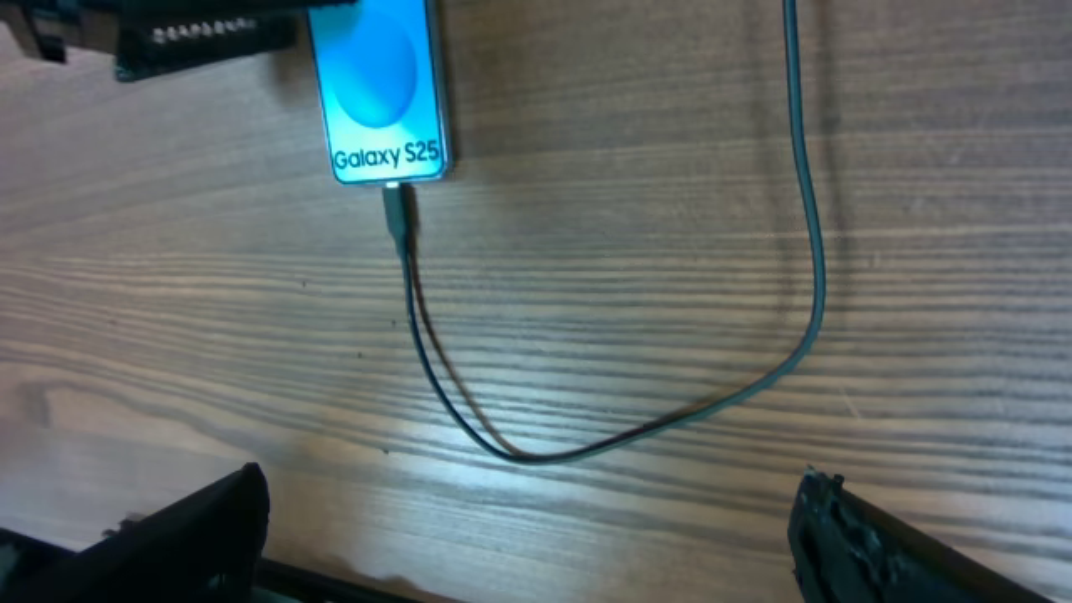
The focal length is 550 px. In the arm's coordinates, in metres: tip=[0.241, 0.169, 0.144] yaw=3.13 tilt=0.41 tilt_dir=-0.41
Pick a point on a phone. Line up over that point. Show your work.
Phone: at (374, 34)
Going straight down, the gripper lands at: (665, 290)
Gap right in the picture ≈ -0.137 m
Gap up in the picture ≈ 0.109 m
Picture right, in the arm's axes = (cos(yaw), sin(yaw)) = (cos(3.13), sin(3.13)) = (-1.000, 0.012)
Picture up, in the arm's axes = (-sin(yaw), cos(yaw)) = (-0.012, -1.000)
Move = gap right × picture right + gap up × picture up = -0.137 × (-1.000, 0.012) + 0.109 × (-0.012, -1.000) = (0.136, -0.111) m
New position = tip + move = (0.241, 0.169) + (0.136, -0.111) = (0.377, 0.058) m
Distance to move = √(0.136² + (-0.111)²) = 0.176 m
Lined up to begin with (within 0.02 m)? 0.176 ≥ 0.02, so no
